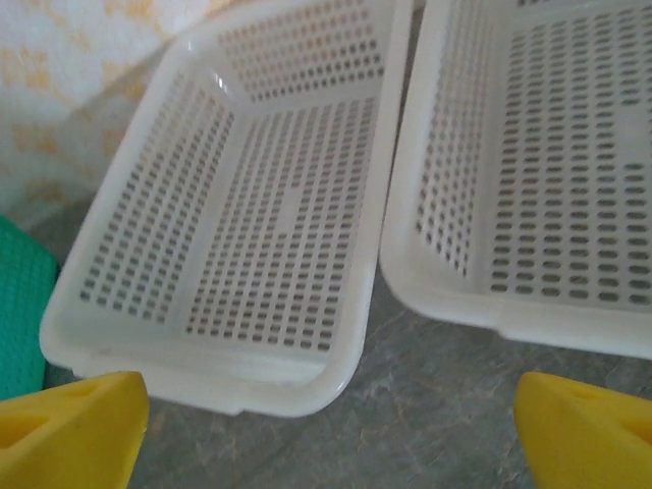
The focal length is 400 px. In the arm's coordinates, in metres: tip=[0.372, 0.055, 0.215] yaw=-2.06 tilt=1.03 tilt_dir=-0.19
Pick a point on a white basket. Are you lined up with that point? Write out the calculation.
White basket: pixel (220, 269)
Where the gripper would land, going straight down: (467, 433)
Offset right in the image ≈ -0.206 m
Offset up in the image ≈ 0.150 m
Image right, in the arm's axes = (cos(yaw), sin(yaw)) = (cos(-2.06), sin(-2.06)) = (-0.470, -0.883)
Image up, in the arm's axes = (-sin(yaw), cos(yaw)) = (0.883, -0.470)
Move = offset right × image right + offset up × image up = -0.206 × (-0.470, -0.883) + 0.150 × (0.883, -0.470) = (0.229, 0.111) m
Target = tip + move = (0.372, 0.055) + (0.229, 0.111) = (0.601, 0.166) m
Length of the move = √(0.229² + 0.111²) = 0.254 m
Lined up (within 0.02 m)? 0.254 ≥ 0.02, so no
